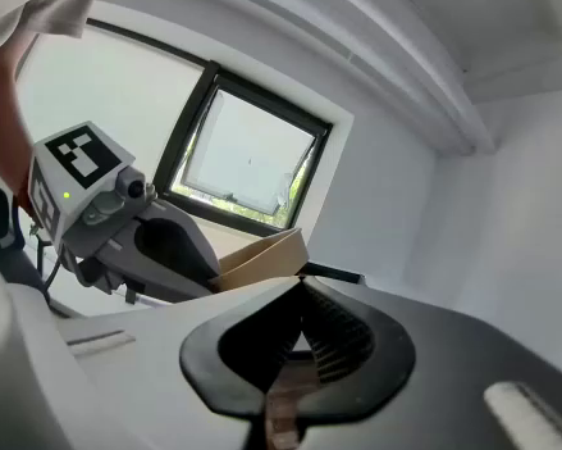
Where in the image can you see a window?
(248, 160)

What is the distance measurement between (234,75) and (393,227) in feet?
5.129

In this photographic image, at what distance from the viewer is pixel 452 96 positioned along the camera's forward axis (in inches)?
27.60

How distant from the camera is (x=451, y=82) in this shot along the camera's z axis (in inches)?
25.91

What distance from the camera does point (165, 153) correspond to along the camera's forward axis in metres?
1.014

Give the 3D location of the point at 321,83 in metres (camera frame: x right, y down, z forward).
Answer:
(0.222, -0.783, 0.886)

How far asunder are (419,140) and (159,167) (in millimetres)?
1899

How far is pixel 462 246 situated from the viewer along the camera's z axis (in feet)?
3.404

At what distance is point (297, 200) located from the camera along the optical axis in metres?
1.287

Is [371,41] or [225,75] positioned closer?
[371,41]

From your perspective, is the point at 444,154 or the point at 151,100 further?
the point at 444,154

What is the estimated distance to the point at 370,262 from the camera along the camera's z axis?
4.496ft

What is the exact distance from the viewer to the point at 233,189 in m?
1.215

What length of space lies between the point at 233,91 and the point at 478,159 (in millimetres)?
1801

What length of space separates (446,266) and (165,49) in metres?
2.404

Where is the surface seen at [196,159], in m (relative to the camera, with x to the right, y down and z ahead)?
(-0.524, -0.380, 1.099)

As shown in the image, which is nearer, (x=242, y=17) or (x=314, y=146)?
(x=242, y=17)

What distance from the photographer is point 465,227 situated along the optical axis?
40.83 inches
